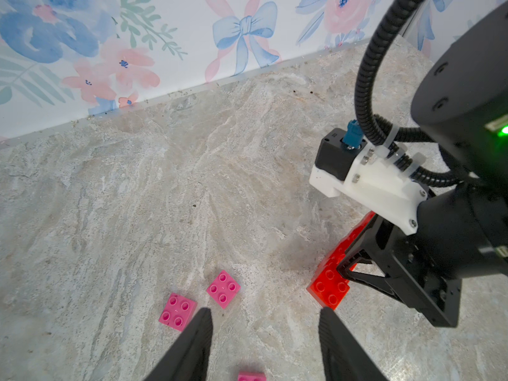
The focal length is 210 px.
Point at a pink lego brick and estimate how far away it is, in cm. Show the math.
Pixel: (223, 289)
Opposite edges: (213, 281), (233, 297)
Apparent size = √((233 − 213)² + (297 − 281)²) = 26 px
True size ≈ 3.1 cm
Depth = focal length × true size / apparent size = 210 × 3.1 / 26 = 25.0 cm
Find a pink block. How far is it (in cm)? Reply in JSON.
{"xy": [180, 307], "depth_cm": 25.4}
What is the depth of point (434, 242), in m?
0.149
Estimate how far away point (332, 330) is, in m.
0.078
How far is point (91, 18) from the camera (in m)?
0.312
